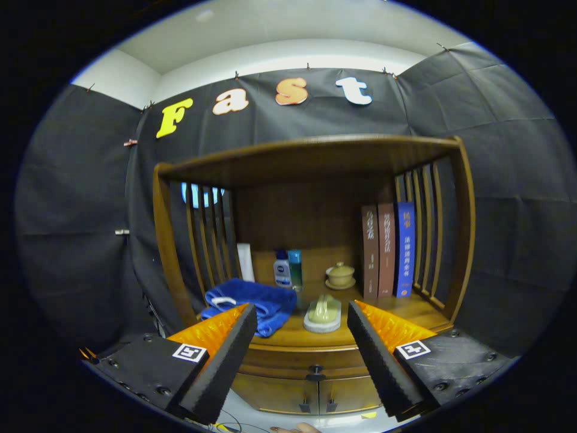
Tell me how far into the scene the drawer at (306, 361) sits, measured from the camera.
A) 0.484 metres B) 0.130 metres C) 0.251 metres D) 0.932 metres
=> C
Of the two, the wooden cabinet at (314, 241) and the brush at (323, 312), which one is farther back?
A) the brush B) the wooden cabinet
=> B
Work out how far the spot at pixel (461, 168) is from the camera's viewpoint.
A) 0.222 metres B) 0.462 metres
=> A
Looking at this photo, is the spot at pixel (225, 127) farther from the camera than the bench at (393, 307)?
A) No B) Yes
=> B
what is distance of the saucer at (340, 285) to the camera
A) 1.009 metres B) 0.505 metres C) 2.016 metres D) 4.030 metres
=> B
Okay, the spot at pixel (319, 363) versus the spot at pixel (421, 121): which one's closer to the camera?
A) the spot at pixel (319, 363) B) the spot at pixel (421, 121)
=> A
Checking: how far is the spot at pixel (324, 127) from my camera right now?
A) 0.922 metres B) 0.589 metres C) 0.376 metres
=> A
